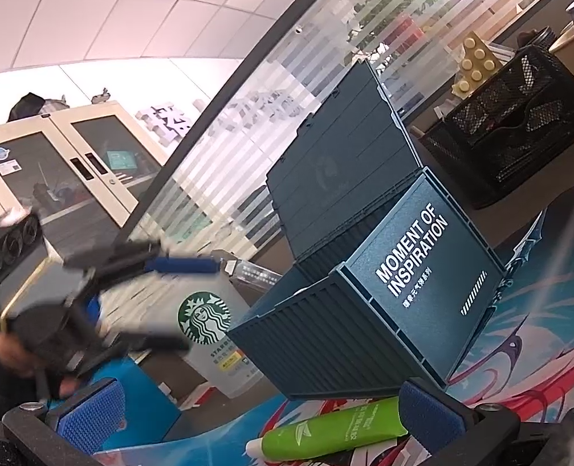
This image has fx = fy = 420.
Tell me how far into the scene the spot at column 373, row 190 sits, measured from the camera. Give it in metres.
about 0.329 metres
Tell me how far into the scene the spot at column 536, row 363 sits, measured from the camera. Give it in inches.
about 6.9 inches
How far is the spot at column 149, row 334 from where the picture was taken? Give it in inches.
about 10.3 inches
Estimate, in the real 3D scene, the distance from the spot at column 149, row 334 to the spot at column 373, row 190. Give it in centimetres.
about 19.8 centimetres
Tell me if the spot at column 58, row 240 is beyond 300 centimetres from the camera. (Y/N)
N
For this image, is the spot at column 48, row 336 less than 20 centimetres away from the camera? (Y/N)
N
